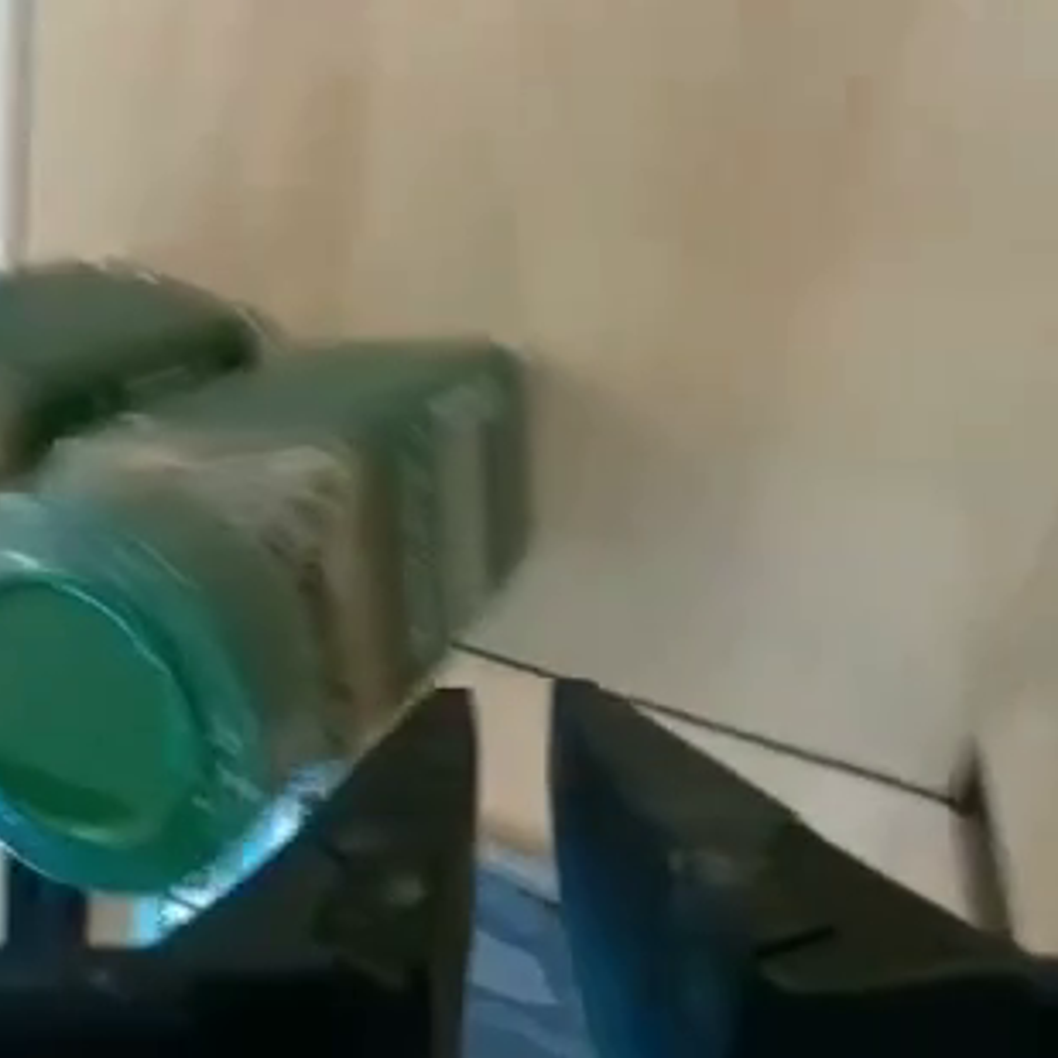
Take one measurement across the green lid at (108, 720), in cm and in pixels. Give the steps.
True size ≈ 4.0 cm
Edges: (91, 491), (122, 887)
Size in pixels = √((122 - 91)² + (887 - 491)²) = 397 px
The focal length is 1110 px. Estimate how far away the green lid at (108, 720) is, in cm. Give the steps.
Depth = focal length · true size / size in pixels = 1110 · 4.0 / 397 = 11.2 cm
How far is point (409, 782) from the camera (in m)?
0.080
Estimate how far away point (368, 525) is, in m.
0.130
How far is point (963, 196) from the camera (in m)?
0.160
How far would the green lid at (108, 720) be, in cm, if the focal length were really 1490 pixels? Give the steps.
Depth = focal length · true size / size in pixels = 1490 · 4.0 / 397 = 15.0 cm
